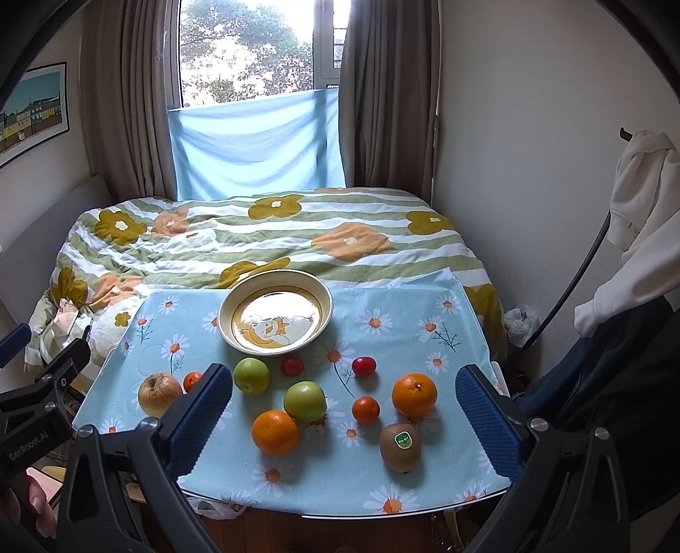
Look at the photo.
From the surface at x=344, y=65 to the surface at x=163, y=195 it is 1.373 m.
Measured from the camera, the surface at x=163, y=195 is 1.424 m away.
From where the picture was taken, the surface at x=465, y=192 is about 1.152 m away.
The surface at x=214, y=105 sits 1.247 m from the camera.
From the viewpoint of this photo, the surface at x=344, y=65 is 1.099 m away.
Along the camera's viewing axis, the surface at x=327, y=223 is 1.104 m out.
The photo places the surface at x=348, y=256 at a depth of 0.905 m.
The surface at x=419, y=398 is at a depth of 0.290 m.
